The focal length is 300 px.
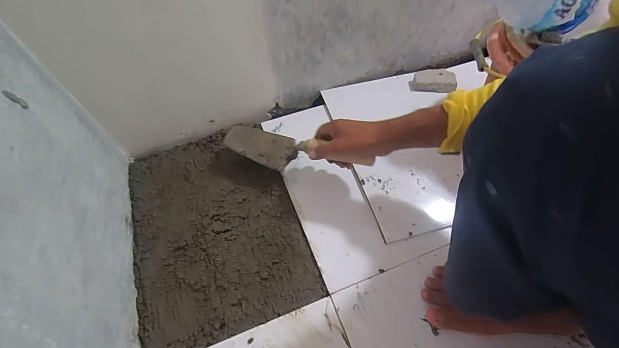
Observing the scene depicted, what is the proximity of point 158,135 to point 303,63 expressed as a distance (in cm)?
35.4

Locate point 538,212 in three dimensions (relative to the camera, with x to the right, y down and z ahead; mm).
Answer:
(151, 25, 195)

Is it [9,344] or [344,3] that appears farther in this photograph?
[344,3]

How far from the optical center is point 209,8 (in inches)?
19.17

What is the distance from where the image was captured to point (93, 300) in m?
0.382

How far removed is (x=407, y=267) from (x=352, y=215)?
0.130 metres

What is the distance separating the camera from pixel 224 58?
1.855 ft

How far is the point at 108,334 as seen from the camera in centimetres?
39.6

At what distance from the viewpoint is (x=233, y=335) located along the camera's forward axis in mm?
458

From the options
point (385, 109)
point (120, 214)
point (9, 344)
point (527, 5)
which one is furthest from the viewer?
point (385, 109)

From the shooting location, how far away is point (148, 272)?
51.0cm

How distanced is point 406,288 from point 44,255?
49.3 centimetres

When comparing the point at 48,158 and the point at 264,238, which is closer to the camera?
the point at 48,158

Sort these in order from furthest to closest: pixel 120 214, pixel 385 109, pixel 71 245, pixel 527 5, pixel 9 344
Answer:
pixel 385 109 → pixel 120 214 → pixel 527 5 → pixel 71 245 → pixel 9 344

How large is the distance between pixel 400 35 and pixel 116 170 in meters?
0.672

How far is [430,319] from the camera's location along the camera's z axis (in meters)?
0.449

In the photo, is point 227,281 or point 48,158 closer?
point 48,158

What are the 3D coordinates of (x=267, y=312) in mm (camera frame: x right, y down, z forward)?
(-67, 222, 476)

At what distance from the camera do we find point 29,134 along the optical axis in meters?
0.369

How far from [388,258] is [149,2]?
56.3 cm

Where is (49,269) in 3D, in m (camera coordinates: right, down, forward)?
(-0.287, 0.105, 0.327)

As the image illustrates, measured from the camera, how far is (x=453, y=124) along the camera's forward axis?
40.6 centimetres

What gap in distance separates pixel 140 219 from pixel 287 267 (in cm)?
29.5
